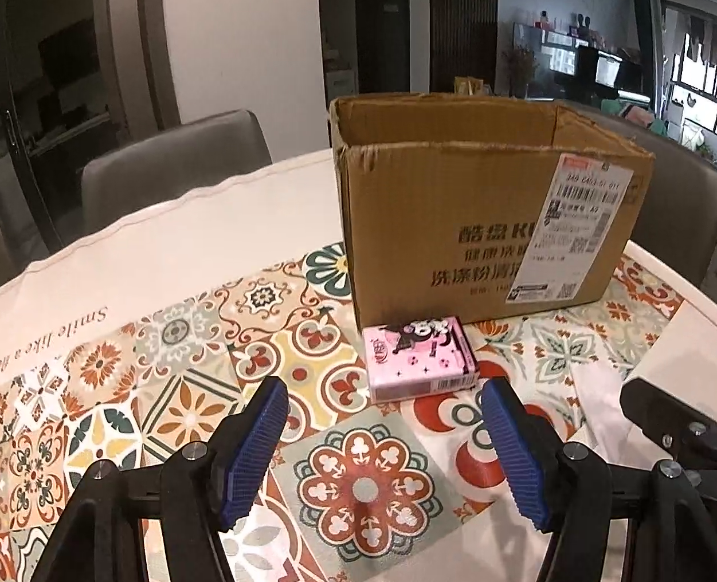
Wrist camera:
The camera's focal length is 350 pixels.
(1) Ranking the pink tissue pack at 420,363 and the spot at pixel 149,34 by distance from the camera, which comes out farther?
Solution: the spot at pixel 149,34
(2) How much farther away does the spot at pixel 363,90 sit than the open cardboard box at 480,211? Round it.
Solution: 294 cm
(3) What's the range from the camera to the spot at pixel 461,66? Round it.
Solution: 221 cm
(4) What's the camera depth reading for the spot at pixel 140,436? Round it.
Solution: 21 cm
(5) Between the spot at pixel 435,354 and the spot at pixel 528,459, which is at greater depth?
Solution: the spot at pixel 435,354
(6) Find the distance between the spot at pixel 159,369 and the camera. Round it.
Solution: 26 cm
